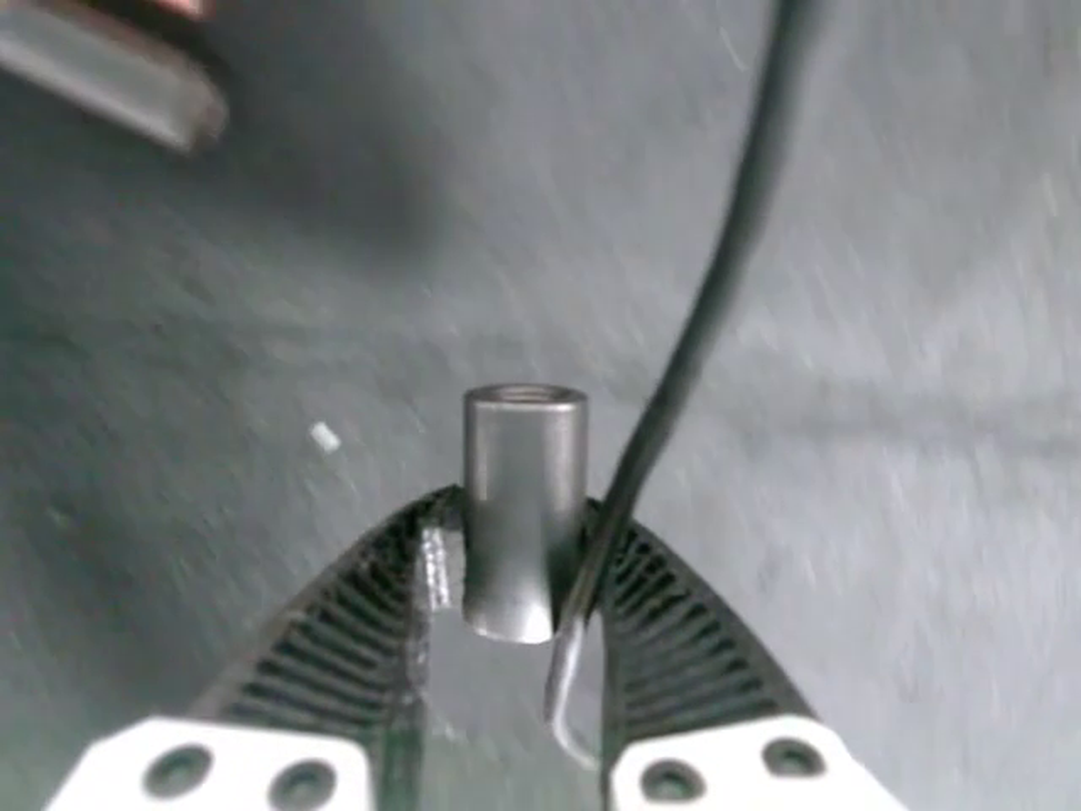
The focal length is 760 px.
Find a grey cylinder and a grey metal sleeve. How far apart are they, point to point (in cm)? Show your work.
Grey cylinder: pixel (527, 431), depth ≈ 10.8 cm
Grey metal sleeve: pixel (114, 71), depth ≈ 14.6 cm
Gap in the image plane ≈ 10.5 cm
Depth gap = 14.6 − 10.8 = 3.8 cm
Straight-line distance = √(gap in the image plane² + depth gap²) = √(10.5² + 3.8²) = 11.2 cm
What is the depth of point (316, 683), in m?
0.086
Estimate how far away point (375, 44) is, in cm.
14.3
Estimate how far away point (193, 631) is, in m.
0.212
